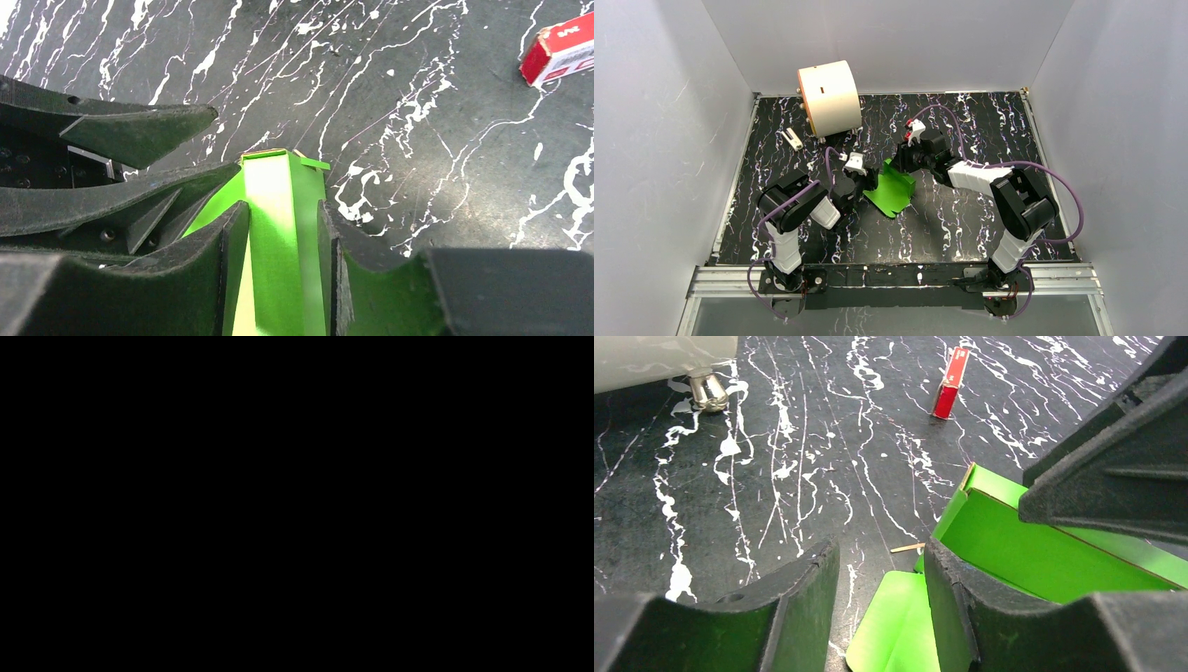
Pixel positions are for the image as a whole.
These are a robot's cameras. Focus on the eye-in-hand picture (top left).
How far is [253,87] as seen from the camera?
0.26 m

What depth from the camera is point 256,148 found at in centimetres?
25.0

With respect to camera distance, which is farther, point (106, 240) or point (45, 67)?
point (45, 67)

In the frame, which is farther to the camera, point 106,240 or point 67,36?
point 67,36

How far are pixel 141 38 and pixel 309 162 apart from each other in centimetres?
26.6

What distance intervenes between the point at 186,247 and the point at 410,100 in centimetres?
17.7

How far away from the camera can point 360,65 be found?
224 mm

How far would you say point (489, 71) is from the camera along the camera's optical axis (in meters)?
0.19

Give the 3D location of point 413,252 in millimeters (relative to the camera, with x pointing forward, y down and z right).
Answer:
(194, 52, 74)

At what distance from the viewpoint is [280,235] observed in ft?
0.47

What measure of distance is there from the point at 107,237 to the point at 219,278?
10.5 centimetres

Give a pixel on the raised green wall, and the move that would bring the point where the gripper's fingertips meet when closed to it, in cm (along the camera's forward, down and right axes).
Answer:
(284,202), offset (-0.2, -0.2, 0.1)

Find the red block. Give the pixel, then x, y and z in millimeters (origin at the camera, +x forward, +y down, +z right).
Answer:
(561, 49), at (146, -59, 128)

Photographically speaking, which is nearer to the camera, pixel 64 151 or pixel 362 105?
pixel 64 151

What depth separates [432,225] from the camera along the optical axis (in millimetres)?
192

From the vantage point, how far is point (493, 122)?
0.19 meters

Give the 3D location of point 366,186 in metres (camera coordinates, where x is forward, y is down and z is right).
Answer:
(0.211, 0.011, 0.048)

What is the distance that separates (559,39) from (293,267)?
16.9 centimetres

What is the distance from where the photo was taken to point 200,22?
29.2 centimetres
